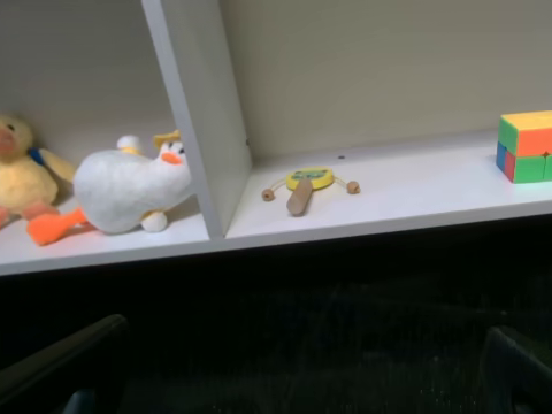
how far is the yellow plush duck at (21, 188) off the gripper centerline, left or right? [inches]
12.7 to the left

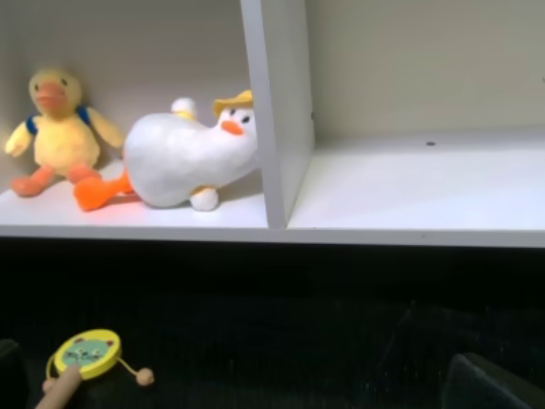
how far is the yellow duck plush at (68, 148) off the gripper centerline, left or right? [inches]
7.2 to the left

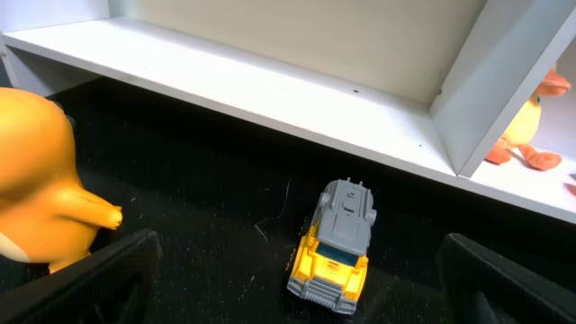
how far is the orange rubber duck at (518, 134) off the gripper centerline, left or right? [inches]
9.8 to the right

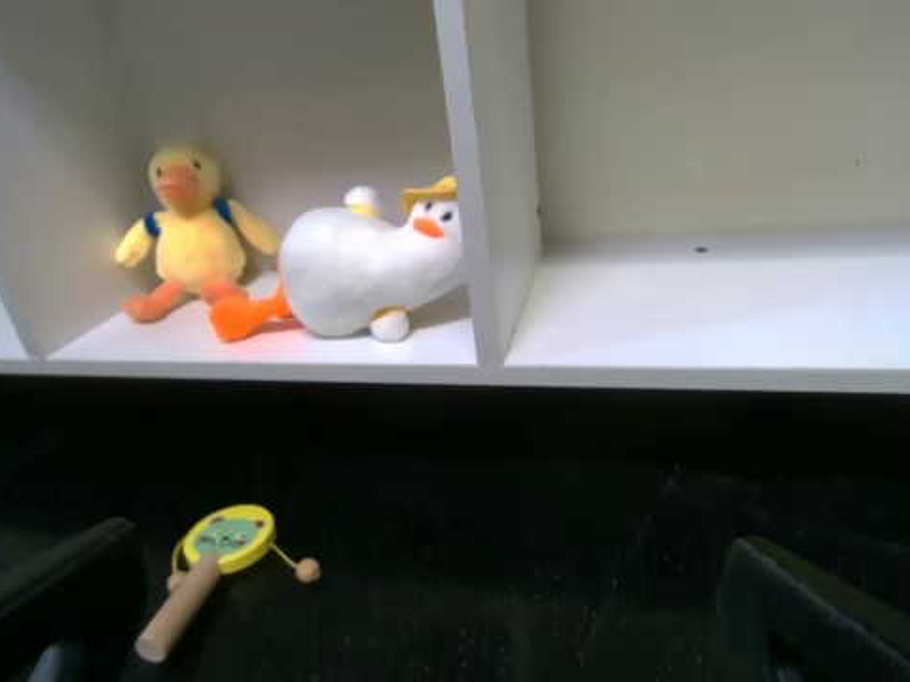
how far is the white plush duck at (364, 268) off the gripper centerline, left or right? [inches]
1.9 to the left

